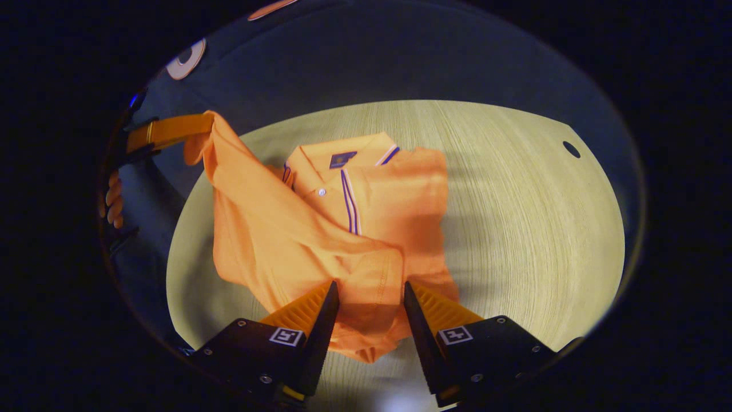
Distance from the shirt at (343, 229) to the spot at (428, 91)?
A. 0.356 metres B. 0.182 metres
A
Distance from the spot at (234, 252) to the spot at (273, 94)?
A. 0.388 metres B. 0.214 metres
A
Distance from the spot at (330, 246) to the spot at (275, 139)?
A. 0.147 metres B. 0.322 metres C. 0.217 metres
B
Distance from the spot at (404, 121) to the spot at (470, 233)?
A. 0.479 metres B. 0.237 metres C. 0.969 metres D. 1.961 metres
B
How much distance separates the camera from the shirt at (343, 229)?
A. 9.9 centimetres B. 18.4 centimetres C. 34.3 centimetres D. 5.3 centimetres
B
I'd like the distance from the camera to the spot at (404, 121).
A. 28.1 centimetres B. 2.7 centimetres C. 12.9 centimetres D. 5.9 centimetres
A
